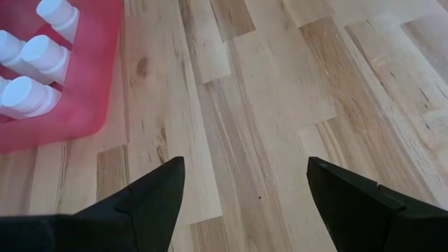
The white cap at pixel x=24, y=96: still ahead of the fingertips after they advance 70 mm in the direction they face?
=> Yes.
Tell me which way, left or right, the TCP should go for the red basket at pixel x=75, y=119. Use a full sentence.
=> In this image, the red basket at pixel x=75, y=119 sits on the gripper's left.
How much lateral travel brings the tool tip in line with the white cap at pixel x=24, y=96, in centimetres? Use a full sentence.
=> In the left-right direction, the white cap at pixel x=24, y=96 is displaced from the claw by 21.1 cm to the left.
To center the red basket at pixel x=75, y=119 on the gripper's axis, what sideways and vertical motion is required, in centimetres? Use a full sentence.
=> The in-plane displacement from the gripper axis to the red basket at pixel x=75, y=119 amounts to 17.3 cm to the left and 2.2 cm down.
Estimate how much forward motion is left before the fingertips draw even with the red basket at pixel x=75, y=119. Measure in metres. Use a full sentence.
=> Along the gripper's pointing direction, the red basket at pixel x=75, y=119 lies ahead of the fingertips by 0.133 m.
